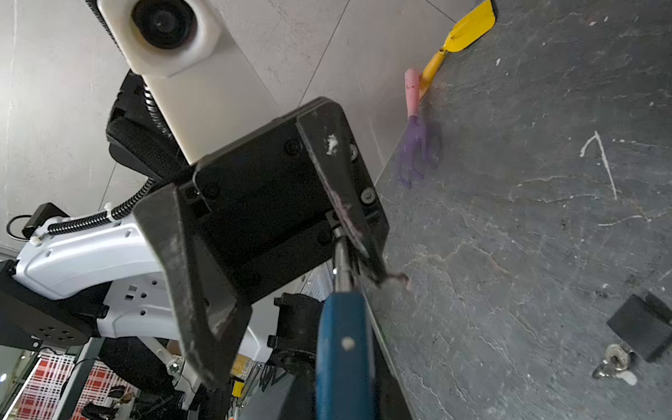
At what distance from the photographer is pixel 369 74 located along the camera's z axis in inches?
27.88

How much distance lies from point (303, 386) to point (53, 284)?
37.4 cm

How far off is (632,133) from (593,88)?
2.72 inches

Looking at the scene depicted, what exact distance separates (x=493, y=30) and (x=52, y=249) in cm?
58.8

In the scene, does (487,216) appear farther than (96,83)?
No

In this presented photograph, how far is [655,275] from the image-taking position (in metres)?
0.271

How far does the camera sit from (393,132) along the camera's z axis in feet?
2.507

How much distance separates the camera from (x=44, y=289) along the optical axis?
36.7 centimetres

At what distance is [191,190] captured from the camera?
0.163 m

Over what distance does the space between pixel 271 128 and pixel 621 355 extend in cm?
28.7

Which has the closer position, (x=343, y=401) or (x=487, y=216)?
(x=343, y=401)

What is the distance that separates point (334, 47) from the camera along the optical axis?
0.675 metres

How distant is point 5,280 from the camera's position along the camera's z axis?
1.157 ft

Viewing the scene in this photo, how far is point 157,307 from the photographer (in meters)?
0.426

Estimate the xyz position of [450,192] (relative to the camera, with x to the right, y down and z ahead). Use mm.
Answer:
(154, -24, 507)

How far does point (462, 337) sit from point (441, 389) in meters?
0.056

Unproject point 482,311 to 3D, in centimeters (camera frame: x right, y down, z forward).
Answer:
(15.2, 9.7, 39.9)

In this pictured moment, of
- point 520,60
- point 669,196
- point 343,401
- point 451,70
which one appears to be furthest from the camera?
point 451,70

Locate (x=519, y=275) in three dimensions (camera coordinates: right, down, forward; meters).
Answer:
(0.179, 0.058, 0.372)

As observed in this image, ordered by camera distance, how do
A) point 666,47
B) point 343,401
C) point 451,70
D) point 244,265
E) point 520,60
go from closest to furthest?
point 343,401, point 244,265, point 666,47, point 520,60, point 451,70

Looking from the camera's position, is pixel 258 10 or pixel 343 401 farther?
pixel 258 10

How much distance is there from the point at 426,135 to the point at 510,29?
0.186 meters

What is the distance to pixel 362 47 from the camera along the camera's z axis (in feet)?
2.245
